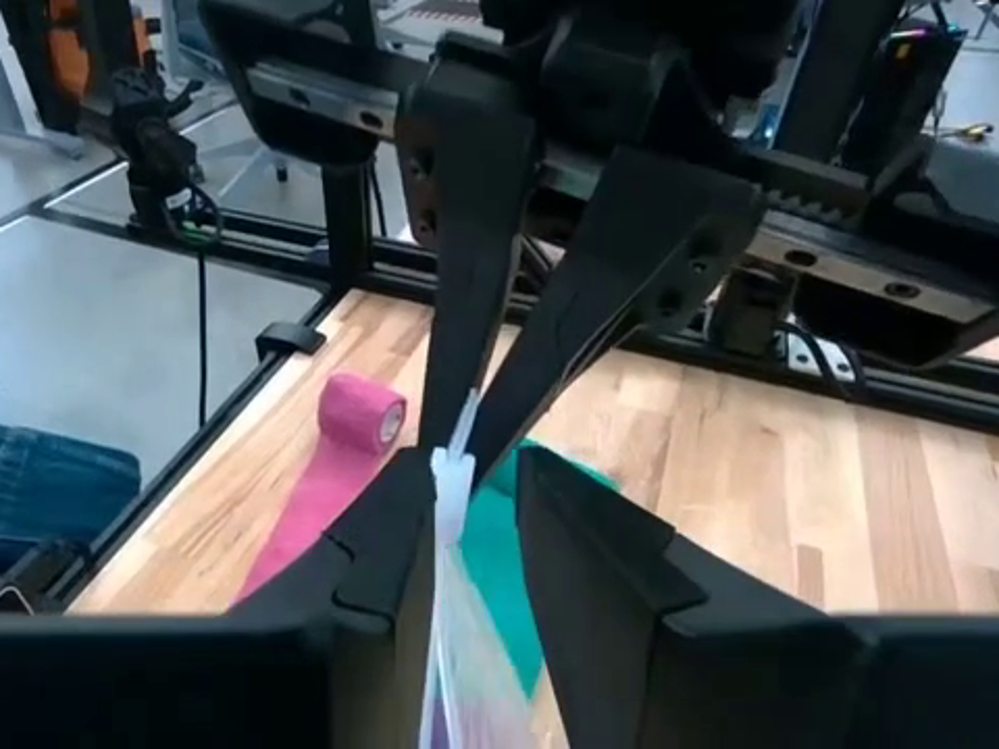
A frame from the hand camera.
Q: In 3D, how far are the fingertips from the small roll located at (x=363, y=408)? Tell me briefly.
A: It's 38.3 cm.
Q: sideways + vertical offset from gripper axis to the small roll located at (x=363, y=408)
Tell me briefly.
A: Move 4.4 cm to the left and 14.3 cm down.
